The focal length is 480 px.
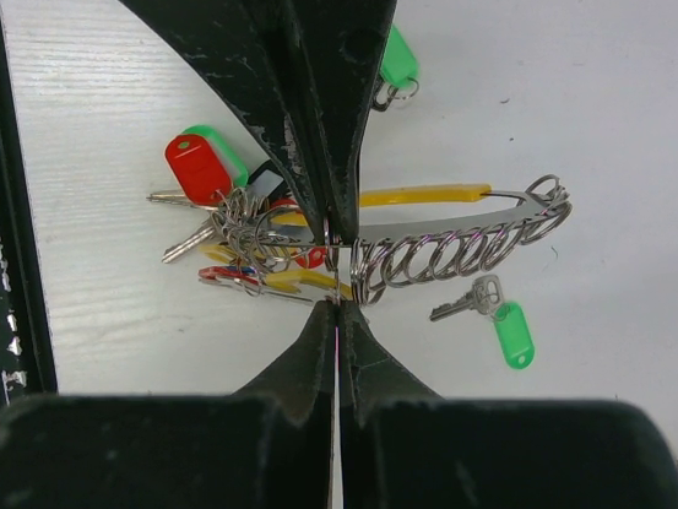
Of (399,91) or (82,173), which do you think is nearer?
(82,173)

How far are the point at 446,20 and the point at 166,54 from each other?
0.159 metres

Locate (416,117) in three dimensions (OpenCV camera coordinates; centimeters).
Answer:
(4.5, -8.1, 28.1)

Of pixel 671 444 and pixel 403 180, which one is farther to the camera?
pixel 671 444

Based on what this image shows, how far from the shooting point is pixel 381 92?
0.273 metres

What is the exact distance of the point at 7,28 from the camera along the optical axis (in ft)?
0.737

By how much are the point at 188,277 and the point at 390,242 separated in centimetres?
14.4

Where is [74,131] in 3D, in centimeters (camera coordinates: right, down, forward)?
(-13.1, -6.1, 23.7)

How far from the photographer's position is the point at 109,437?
32 millimetres

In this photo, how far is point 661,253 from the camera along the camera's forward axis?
1.119 feet

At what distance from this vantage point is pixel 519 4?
0.289m

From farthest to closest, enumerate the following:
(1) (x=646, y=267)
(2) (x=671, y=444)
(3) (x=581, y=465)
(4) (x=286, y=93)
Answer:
(2) (x=671, y=444)
(1) (x=646, y=267)
(4) (x=286, y=93)
(3) (x=581, y=465)

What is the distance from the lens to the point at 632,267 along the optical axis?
335 mm

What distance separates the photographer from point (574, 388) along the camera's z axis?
33.5 centimetres

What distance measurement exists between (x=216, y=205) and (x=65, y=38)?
0.352ft

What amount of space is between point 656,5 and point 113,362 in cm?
40.5

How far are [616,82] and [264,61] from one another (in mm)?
307

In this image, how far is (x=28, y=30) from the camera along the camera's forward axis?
22.7cm

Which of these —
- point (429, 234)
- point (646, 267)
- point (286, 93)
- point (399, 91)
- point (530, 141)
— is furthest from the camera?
point (646, 267)

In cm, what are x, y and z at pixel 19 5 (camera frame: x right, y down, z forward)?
(-15.0, -11.7, 22.4)

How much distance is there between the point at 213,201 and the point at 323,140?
13.7cm

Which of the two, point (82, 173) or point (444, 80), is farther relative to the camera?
point (444, 80)

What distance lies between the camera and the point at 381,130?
0.277 m
